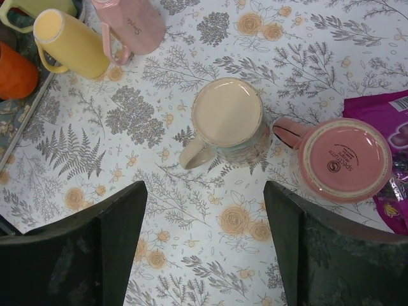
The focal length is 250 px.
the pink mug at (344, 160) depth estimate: 25 cm
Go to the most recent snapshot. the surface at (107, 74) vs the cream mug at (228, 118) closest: The cream mug at (228, 118)
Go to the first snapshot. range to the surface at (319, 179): 25 cm
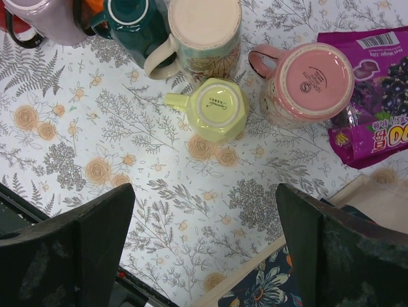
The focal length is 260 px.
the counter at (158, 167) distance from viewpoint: 40 cm
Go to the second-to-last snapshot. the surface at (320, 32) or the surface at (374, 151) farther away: The surface at (320, 32)
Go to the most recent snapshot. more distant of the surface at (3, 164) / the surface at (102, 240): The surface at (3, 164)
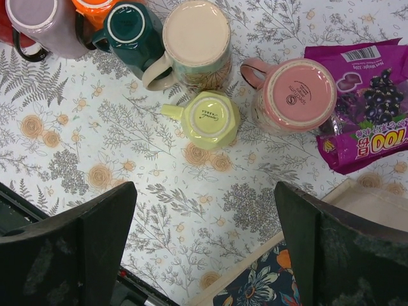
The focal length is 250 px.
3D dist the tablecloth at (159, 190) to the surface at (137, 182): 4 cm
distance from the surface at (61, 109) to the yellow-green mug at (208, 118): 28 cm
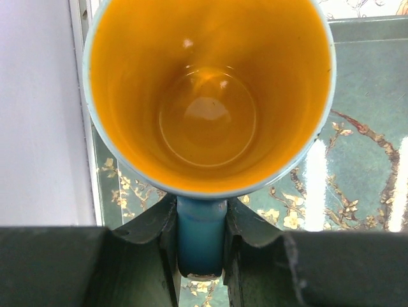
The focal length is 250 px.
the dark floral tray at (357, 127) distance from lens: 19 cm
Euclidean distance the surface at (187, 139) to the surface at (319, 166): 12 cm
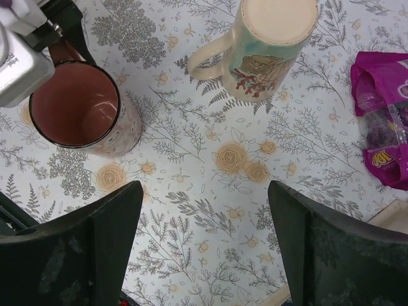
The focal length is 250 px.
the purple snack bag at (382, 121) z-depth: 31 cm
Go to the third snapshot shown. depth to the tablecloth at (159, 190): 42 cm
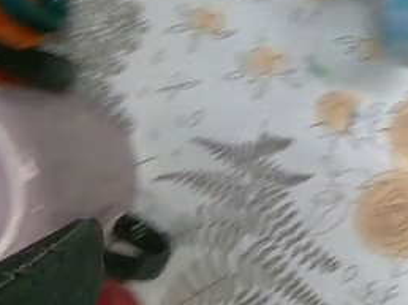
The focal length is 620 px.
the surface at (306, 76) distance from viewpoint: 29 cm
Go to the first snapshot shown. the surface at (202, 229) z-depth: 39 cm
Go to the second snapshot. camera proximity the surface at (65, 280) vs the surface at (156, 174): The surface at (65, 280)
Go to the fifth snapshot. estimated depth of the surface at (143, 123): 36 cm
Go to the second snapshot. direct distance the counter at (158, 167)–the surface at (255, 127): 16 cm
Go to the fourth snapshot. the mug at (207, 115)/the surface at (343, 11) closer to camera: The mug at (207, 115)
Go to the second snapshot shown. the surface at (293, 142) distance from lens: 39 cm
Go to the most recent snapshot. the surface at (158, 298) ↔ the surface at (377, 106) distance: 14 cm
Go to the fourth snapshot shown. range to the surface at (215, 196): 8 cm
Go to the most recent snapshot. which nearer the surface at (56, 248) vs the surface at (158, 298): The surface at (56, 248)
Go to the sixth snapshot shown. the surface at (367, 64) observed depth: 28 cm
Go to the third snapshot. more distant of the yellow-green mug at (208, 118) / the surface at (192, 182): The surface at (192, 182)
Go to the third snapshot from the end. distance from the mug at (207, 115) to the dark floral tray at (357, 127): 13 cm
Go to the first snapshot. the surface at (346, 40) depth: 37 cm
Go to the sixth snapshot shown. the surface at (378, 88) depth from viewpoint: 28 cm
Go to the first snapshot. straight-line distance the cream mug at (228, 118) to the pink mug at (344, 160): 12 cm
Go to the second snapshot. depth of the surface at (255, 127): 39 cm
